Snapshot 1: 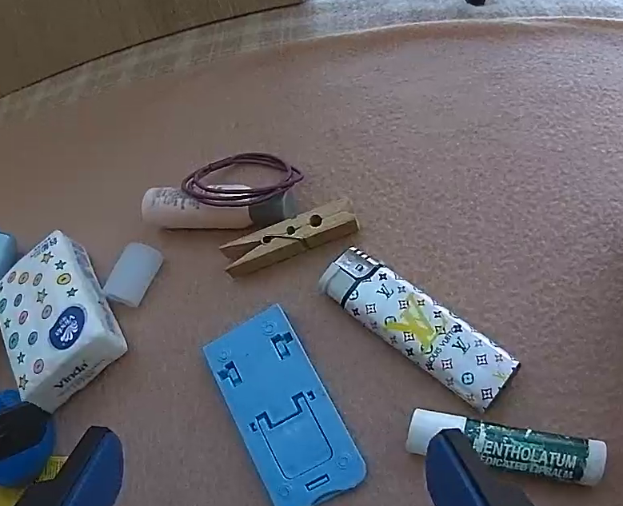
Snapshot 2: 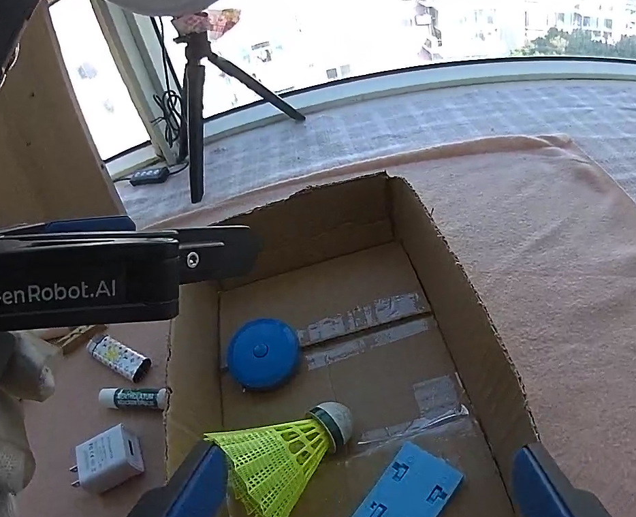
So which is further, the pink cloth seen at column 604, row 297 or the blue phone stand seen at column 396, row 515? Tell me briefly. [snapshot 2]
the pink cloth
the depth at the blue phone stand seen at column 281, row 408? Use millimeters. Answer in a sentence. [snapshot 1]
It's about 177 millimetres away.
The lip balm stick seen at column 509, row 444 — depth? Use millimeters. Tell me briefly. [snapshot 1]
Somewhere near 142 millimetres.
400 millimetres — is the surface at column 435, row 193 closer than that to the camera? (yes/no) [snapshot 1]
yes
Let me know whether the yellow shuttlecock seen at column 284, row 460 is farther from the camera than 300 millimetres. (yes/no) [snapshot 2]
no
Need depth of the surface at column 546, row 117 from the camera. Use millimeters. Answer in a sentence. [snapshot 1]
The surface at column 546, row 117 sits about 215 millimetres away.
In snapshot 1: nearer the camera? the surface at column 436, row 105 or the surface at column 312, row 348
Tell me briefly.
Closer: the surface at column 312, row 348
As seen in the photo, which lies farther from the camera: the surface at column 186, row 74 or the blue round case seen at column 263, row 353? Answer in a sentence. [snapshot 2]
The surface at column 186, row 74 lies farther out.
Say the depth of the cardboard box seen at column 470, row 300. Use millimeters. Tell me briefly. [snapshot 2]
Maybe 211 millimetres.
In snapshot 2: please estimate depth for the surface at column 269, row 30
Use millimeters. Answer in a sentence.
The camera is 535 millimetres from the surface at column 269, row 30.
